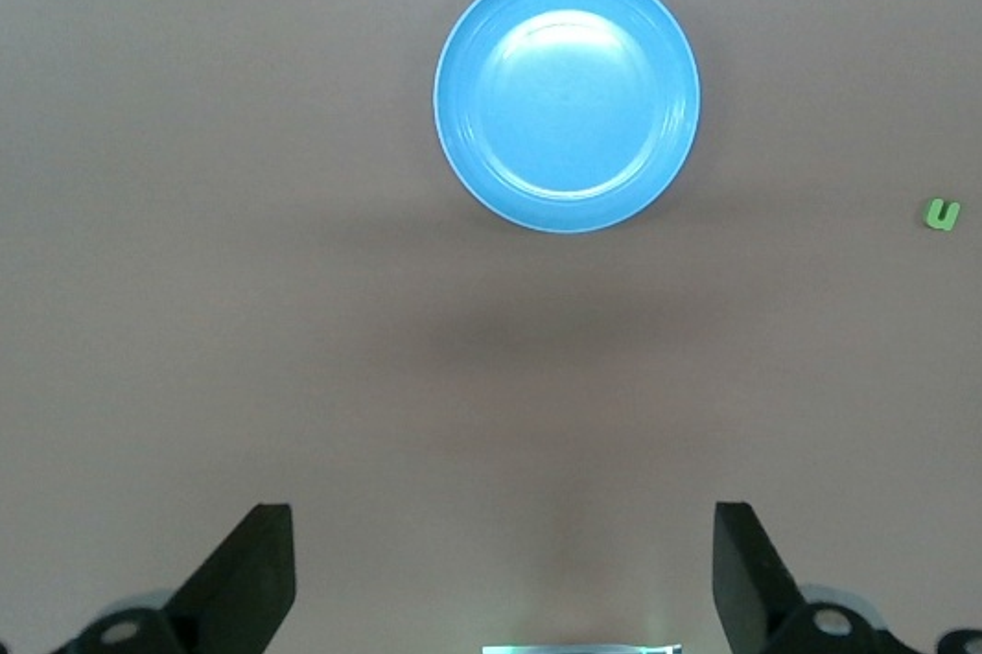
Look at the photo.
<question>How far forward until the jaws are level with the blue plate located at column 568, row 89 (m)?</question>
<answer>About 0.393 meters along the axis.</answer>
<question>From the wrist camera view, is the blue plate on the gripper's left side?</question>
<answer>no</answer>
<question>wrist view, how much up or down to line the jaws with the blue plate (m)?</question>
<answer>Just 0.150 meters up.</answer>
